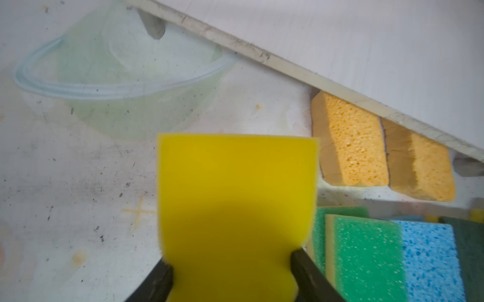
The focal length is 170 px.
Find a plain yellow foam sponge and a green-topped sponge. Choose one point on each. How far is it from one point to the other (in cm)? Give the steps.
Plain yellow foam sponge: at (346, 128), depth ≈ 19.1 cm
Green-topped sponge: at (365, 271), depth ≈ 15.4 cm
Difference across the image ≈ 12.5 cm
Depth difference = 19.1 - 15.4 = 3.7 cm
Distance = √(difference across the image² + depth difference²) = √(12.5² + 3.7²) = 13.0 cm
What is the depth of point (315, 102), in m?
0.22
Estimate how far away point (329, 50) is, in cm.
17.2
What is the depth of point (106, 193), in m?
0.18
